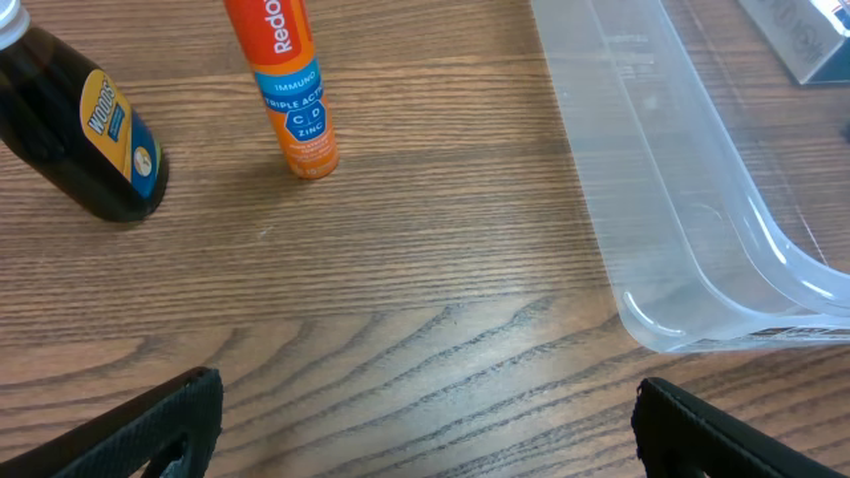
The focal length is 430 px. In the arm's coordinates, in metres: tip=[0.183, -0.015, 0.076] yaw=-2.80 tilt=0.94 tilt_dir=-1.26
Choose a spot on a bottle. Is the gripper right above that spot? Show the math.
Bottle: pixel (75, 132)
Going straight down, the gripper lands at: (415, 427)
Error right in the picture ≈ -0.135 m
Error up in the picture ≈ 0.098 m
Picture right, in the arm's axes = (cos(yaw), sin(yaw)) = (cos(-2.80), sin(-2.80)) = (-0.942, -0.335)
Picture up, in the arm's axes = (-sin(yaw), cos(yaw)) = (0.335, -0.942)
Move = error right * picture right + error up * picture up = -0.135 * (-0.942, -0.335) + 0.098 * (0.335, -0.942) = (0.160, -0.047) m
Target = tip + move = (0.183, -0.015) + (0.160, -0.047) = (0.343, -0.062) m
Length of the move = sqrt(0.160^2 + (-0.047)^2) = 0.167 m
Lined up (within 0.02 m)? 0.167 >= 0.02, so no
